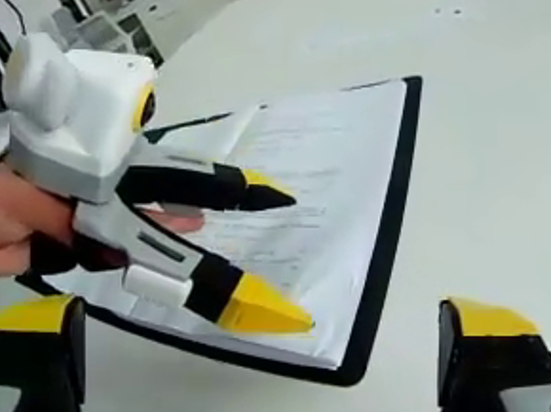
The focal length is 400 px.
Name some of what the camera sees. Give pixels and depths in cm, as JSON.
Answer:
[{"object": "folder", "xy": [344, 152], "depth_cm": 35.4}]

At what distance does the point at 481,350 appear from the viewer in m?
0.105

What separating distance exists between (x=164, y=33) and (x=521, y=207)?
9.955ft

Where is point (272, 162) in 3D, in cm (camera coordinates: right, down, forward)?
(-0.3, -4.3, 39.1)

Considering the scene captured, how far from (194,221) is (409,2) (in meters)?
0.497

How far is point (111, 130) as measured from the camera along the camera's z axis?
0.173 meters

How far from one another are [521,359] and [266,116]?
1.322 feet

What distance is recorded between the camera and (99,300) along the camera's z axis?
352mm

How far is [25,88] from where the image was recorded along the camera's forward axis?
147 mm

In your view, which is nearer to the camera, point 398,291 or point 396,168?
point 398,291

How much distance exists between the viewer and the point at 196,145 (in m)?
0.502

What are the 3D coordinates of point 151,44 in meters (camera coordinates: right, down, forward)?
(-1.061, -1.349, 3.097)

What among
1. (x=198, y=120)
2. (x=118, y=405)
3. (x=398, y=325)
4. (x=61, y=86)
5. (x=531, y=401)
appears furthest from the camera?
(x=198, y=120)

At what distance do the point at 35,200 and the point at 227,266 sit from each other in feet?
0.349

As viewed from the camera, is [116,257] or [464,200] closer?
[116,257]

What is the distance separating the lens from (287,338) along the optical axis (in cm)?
23.9

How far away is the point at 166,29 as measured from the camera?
2.744m

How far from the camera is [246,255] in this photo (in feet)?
1.022
